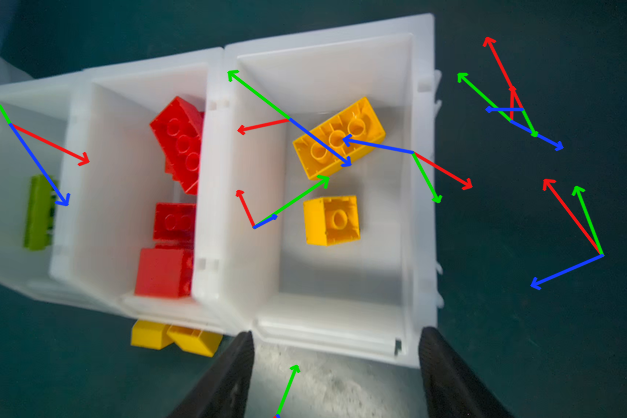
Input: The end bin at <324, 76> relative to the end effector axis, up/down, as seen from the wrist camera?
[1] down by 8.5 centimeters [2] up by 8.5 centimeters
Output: [2]
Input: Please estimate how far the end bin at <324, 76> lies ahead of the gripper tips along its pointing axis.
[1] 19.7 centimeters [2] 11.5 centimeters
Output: [2]
